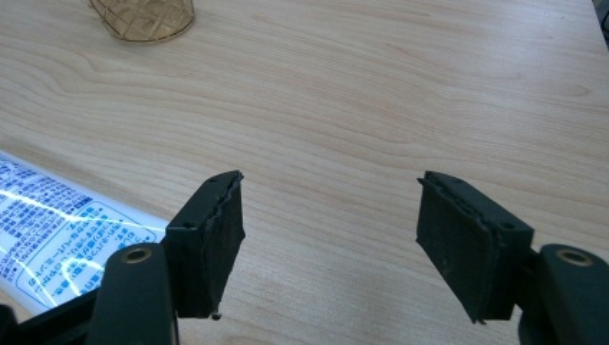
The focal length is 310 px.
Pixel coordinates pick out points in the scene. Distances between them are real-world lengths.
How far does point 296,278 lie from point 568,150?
17.6 centimetres

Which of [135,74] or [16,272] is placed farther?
[135,74]

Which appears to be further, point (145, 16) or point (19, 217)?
point (145, 16)

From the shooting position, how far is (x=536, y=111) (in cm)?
20.2

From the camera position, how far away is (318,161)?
17.6 cm

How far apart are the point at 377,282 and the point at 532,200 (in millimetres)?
97

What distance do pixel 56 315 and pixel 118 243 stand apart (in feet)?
0.25

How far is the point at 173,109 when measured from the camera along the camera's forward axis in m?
0.20

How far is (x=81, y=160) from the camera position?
0.576ft

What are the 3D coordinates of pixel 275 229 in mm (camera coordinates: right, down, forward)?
(-14, 28, 152)

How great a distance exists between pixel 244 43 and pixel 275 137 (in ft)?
0.33

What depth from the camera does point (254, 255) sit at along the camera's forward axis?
0.14 meters

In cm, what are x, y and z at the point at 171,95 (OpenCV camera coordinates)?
(-8.8, -5.1, 20.8)

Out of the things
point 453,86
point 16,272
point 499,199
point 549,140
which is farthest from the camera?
point 453,86

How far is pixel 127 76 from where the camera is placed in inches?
8.60

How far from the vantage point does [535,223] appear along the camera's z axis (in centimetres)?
15.5

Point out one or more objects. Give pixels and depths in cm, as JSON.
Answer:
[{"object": "white printed toothpaste tube", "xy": [58, 232], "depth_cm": 12.5}]

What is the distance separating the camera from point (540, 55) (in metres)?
0.24
